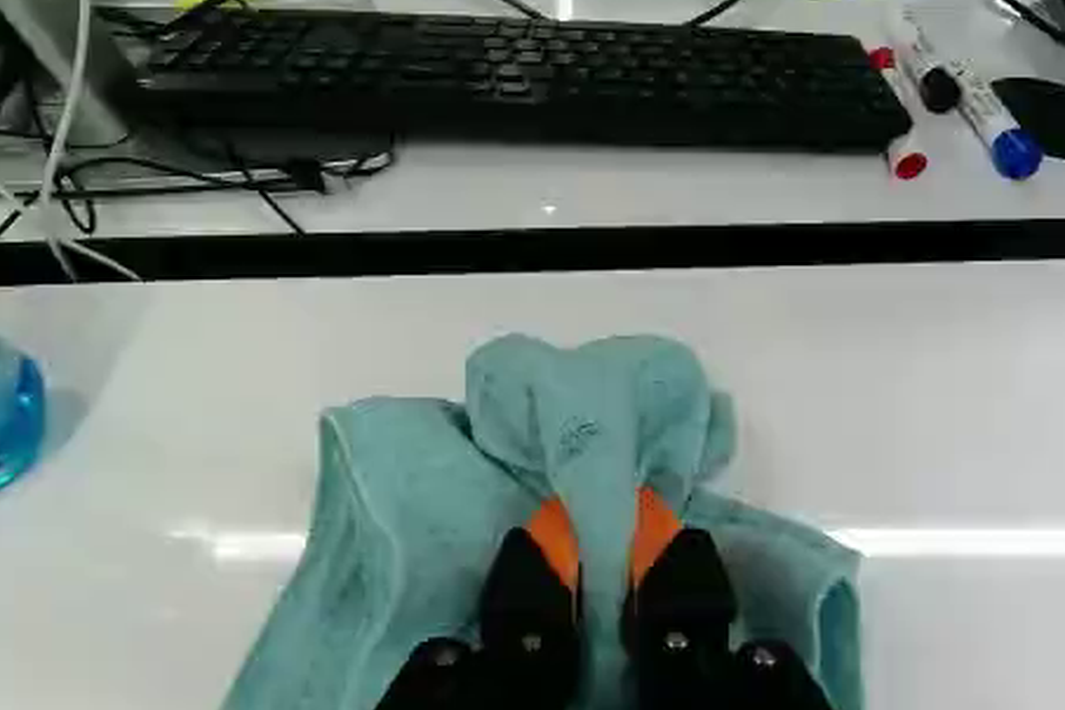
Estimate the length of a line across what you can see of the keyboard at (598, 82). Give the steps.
Actual span ≈ 41.9 cm
Edge pixels: (150, 63), (894, 96)
Span in pixels = √((894 − 150)² + (96 − 63)²) = 745 px
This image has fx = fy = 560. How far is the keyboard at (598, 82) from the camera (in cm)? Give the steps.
Distance from the camera = focal length × actual span / span in pixels = 560 × 41.9 / 745 = 31.5 cm
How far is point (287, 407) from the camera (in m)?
0.237
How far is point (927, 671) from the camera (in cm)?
18.6
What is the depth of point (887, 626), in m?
0.194
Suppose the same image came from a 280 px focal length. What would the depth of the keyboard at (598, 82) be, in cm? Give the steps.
Distance from the camera = focal length × actual span / span in pixels = 280 × 41.9 / 745 = 15.7 cm
